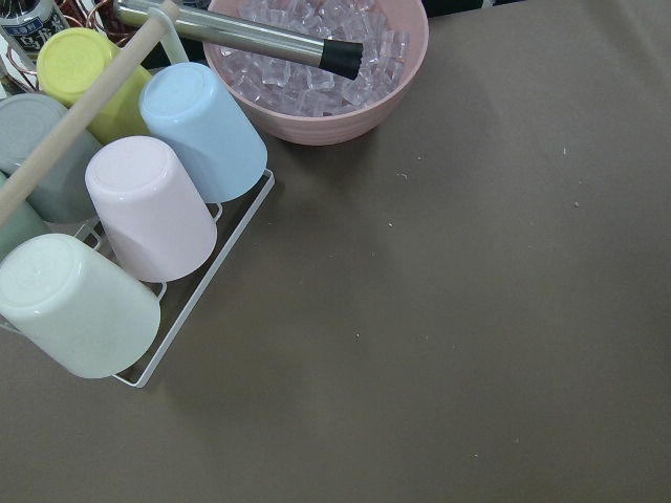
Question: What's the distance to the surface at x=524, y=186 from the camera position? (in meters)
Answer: 0.476 m

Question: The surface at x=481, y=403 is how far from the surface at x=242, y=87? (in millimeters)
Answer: 345 mm

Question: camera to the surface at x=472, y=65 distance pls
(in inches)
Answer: 20.9 in

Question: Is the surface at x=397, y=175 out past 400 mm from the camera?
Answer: yes

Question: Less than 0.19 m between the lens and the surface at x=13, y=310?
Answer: no

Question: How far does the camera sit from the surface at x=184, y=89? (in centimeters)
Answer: 32.3 cm

